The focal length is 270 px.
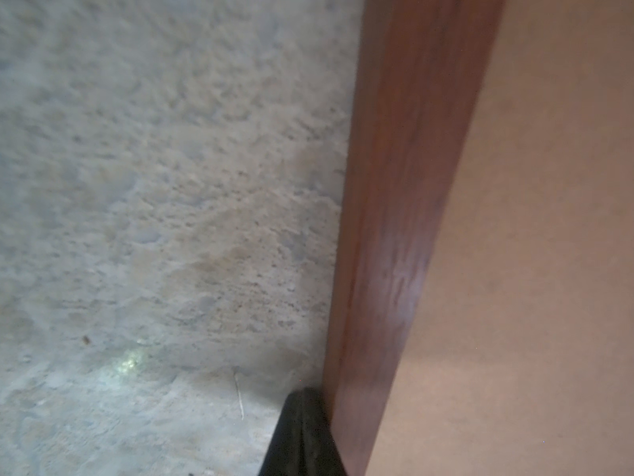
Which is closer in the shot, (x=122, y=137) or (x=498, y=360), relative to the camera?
(x=122, y=137)

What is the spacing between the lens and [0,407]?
0.079 m

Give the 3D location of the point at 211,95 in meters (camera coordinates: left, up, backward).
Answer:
(0.020, 0.025, -0.050)

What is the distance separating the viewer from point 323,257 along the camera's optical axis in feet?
0.221

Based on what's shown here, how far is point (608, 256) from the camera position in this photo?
0.079m

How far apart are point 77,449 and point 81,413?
22 mm

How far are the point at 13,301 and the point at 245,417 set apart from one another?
7.5 centimetres

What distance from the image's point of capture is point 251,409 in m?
0.090

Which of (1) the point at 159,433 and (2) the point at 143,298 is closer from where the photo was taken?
(2) the point at 143,298

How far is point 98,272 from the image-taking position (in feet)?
0.207

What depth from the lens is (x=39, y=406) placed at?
8.0cm

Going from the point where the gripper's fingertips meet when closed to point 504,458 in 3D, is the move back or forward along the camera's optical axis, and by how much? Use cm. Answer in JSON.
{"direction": "forward", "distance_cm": 3.1}

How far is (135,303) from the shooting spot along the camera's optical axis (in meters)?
0.068

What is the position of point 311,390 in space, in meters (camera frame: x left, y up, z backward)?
(0.002, -0.048, -0.087)

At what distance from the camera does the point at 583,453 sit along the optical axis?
0.126 m

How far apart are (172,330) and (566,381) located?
0.139 meters

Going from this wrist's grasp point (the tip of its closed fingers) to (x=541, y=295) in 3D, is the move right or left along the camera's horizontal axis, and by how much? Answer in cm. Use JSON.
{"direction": "right", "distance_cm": 7.3}

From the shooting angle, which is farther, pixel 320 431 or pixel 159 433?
pixel 159 433

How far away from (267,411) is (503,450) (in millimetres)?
110

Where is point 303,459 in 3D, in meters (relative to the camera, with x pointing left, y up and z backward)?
(0.003, -0.053, -0.066)

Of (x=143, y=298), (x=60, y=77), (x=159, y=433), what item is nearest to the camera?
(x=60, y=77)

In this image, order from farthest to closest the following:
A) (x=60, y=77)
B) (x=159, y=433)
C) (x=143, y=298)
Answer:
(x=159, y=433) → (x=143, y=298) → (x=60, y=77)

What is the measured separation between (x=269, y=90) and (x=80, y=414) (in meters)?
0.113

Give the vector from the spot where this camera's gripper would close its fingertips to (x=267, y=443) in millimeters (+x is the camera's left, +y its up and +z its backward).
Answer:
(14, -21, -9)

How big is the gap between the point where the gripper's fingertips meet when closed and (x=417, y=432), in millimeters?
53

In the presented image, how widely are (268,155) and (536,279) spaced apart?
83mm

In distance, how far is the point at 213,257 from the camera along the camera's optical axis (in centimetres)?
6.4
